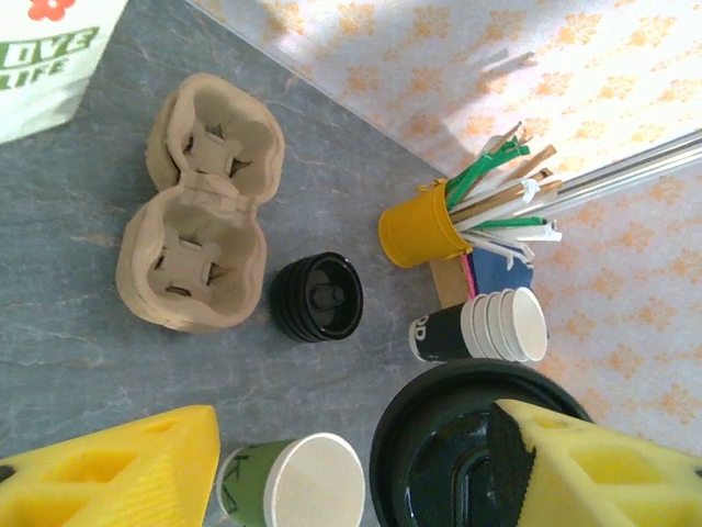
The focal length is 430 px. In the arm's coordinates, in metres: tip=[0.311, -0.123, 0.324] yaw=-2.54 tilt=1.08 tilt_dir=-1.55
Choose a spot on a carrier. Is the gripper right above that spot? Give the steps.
Carrier: at (143, 236)
Where the gripper would land: (41, 433)
Gap right in the picture ≈ 0.018 m
Gap up in the picture ≈ 0.131 m
Picture right, in the arm's axes = (cos(yaw), sin(yaw)) = (cos(-2.54), sin(-2.54)) = (-0.824, -0.566)
Picture up, in the arm's axes = (-sin(yaw), cos(yaw)) = (0.566, -0.824)
Move = gap right * picture right + gap up * picture up = 0.018 * (-0.824, -0.566) + 0.131 * (0.566, -0.824) = (0.059, -0.118) m
Target = tip + move = (0.311, -0.123) + (0.059, -0.118) = (0.370, -0.241) m
Distance to move = sqrt(0.059^2 + (-0.118)^2) = 0.132 m
Lined up (within 0.02 m)? 0.132 >= 0.02, so no
